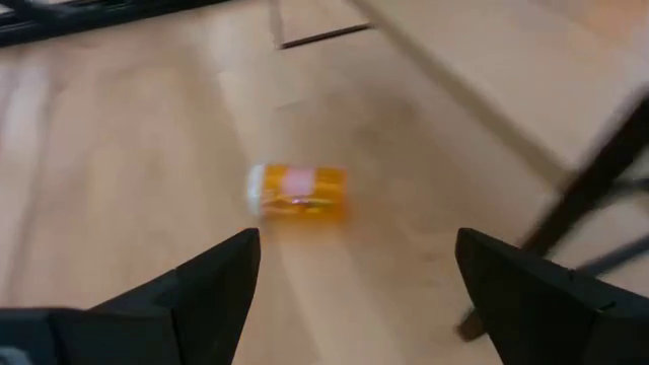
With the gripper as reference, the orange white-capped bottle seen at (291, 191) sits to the left.
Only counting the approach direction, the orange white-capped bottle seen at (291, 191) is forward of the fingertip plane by 13.2 centimeters.
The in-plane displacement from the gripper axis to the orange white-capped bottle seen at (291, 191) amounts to 3.7 centimeters left and 3.5 centimeters down.
